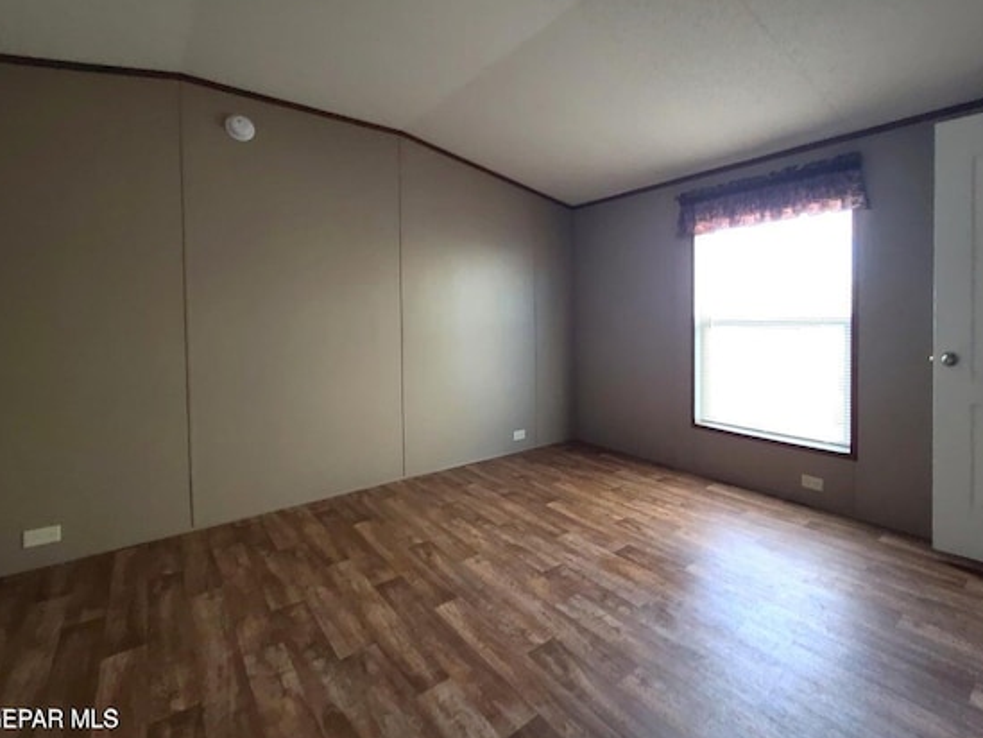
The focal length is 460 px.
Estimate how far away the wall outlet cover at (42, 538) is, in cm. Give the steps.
Endpoints: (22, 540), (62, 532)
Actual span ≈ 20.0 cm
Span in pixels = √((62 - 22)² + (540 - 532)²) = 41 px
Distance = focal length × actual span / span in pixels = 460 × 20.0 / 41 = 224.4 cm
